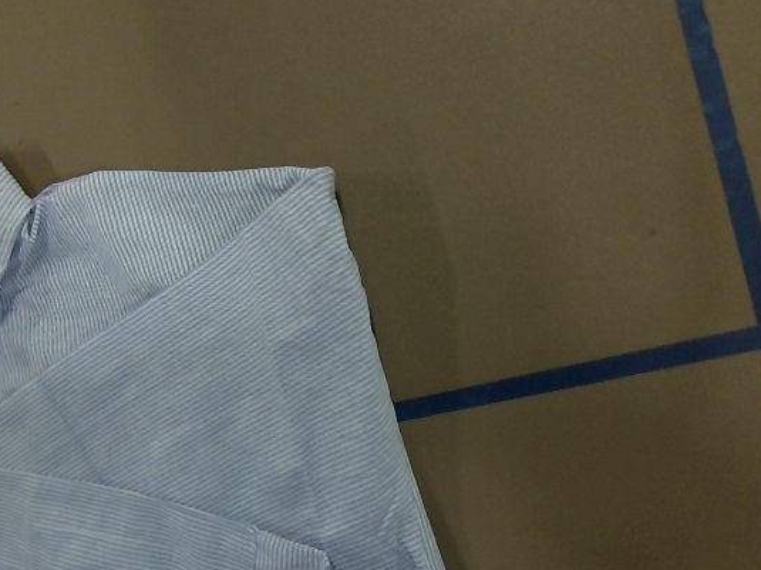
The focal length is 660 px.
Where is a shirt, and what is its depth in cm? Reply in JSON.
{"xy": [154, 336], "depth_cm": 33.0}
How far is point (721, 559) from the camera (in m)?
0.278
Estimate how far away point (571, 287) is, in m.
0.284
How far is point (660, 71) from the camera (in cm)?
26.6
